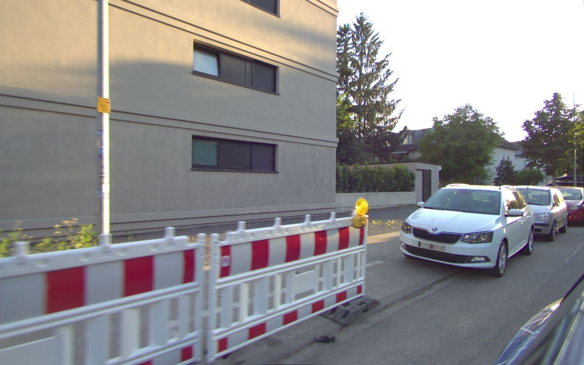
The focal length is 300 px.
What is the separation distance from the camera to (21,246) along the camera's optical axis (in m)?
6.71

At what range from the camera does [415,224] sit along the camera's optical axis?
18.0ft

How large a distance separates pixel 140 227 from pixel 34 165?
8.96 ft

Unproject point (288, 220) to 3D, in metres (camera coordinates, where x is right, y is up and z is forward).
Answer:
(0.01, -1.48, 11.12)

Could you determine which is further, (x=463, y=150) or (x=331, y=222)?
(x=463, y=150)

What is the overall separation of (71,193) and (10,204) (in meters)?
1.11

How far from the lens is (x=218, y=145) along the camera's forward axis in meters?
10.2

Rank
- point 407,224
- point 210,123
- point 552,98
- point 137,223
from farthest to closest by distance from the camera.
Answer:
point 552,98 → point 210,123 → point 137,223 → point 407,224

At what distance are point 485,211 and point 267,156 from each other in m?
7.52

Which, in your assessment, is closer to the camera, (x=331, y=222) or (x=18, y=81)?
(x=18, y=81)

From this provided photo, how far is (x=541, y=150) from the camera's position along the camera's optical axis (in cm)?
2253

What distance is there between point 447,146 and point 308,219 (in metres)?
22.9

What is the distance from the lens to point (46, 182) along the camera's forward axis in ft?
23.3

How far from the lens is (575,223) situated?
1206cm

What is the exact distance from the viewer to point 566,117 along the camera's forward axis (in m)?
21.9

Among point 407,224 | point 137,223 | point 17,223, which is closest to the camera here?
point 407,224

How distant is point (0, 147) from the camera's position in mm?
6554

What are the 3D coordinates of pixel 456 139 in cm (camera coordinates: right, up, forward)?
(1660, 372, 2975)

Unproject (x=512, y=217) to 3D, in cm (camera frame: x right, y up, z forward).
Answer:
(403, -66, 542)

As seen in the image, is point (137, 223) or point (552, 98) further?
point (552, 98)

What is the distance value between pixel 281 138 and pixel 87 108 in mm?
6226

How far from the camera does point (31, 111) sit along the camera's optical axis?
22.6 feet

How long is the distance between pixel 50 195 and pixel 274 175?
667 cm
